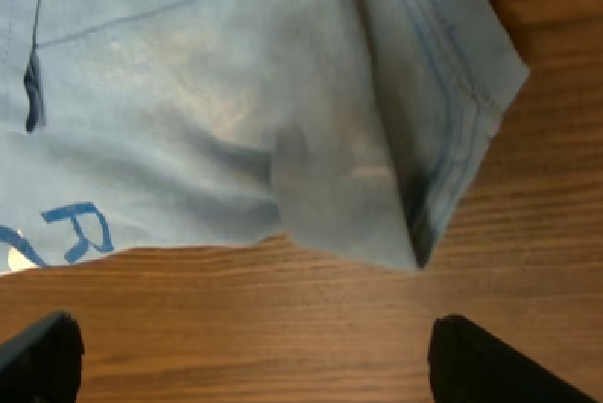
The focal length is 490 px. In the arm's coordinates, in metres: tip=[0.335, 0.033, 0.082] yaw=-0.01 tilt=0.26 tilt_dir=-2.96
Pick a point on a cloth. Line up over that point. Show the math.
Cloth: at (249, 32)
Spot straight below the gripper: (316, 154)
Offset right in the picture ≈ -0.024 m
Offset up in the picture ≈ 0.037 m
Picture right, in the arm's axes = (cos(yaw), sin(yaw)) = (cos(-0.01), sin(-0.01)) = (1.000, -0.010)
Picture up, in the arm's axes = (-sin(yaw), cos(yaw)) = (0.010, 1.000)
Move = offset right × picture right + offset up × picture up = -0.024 × (1.000, -0.010) + 0.037 × (0.010, 1.000) = (-0.024, 0.037) m
Goal = tip + move = (0.335, 0.033) + (-0.024, 0.037) = (0.311, 0.070) m
Length of the move = √((-0.024)² + 0.037²) = 0.044 m
Lined up before the move (within 0.02 m)? 0.044 ≥ 0.02, so no
